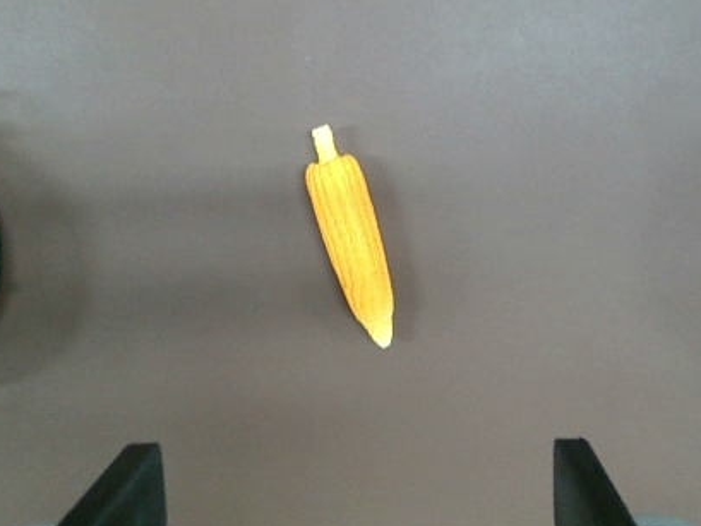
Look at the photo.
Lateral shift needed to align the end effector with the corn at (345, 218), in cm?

Left by 3.7 centimeters

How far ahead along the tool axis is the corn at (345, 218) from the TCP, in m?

About 0.420 meters

